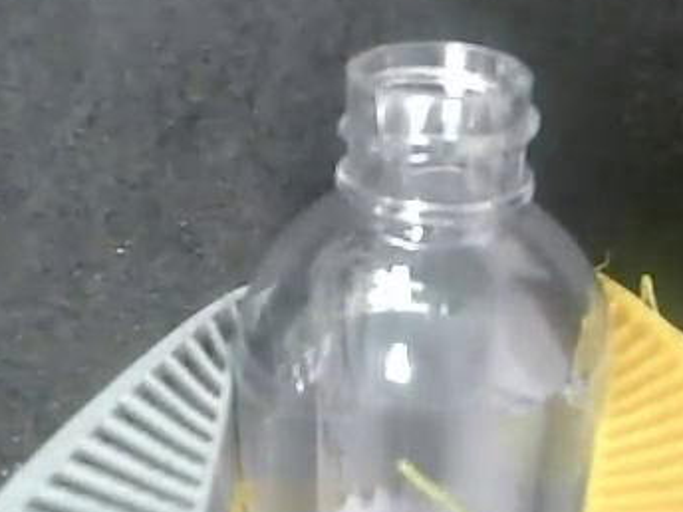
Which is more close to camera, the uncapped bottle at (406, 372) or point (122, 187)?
uncapped bottle at (406, 372)
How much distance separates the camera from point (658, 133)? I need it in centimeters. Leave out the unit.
11
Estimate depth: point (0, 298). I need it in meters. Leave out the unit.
0.14
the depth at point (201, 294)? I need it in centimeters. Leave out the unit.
13
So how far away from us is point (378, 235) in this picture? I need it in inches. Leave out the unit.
4
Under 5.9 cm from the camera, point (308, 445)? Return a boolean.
false
